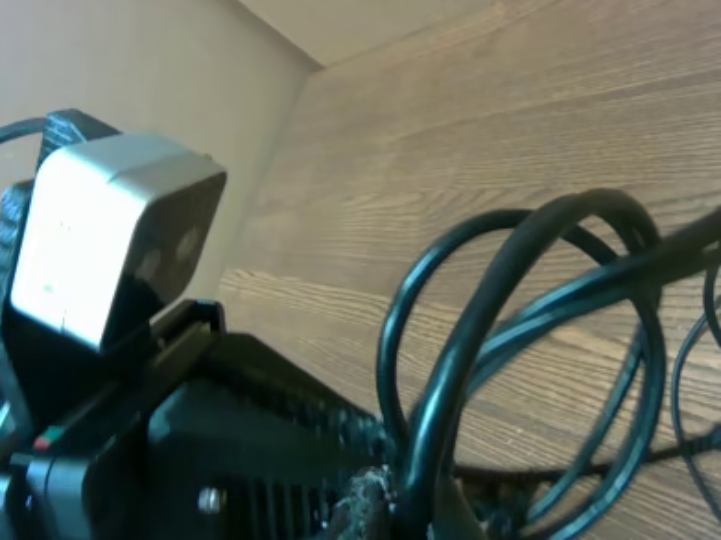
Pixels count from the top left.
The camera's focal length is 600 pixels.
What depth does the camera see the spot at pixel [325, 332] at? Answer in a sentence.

The scene depth at the spot at pixel [325, 332] is 707 millimeters.

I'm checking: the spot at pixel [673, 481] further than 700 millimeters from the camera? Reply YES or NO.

NO

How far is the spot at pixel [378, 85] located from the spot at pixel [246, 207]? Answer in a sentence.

The spot at pixel [378, 85] and the spot at pixel [246, 207] are 338 millimeters apart.

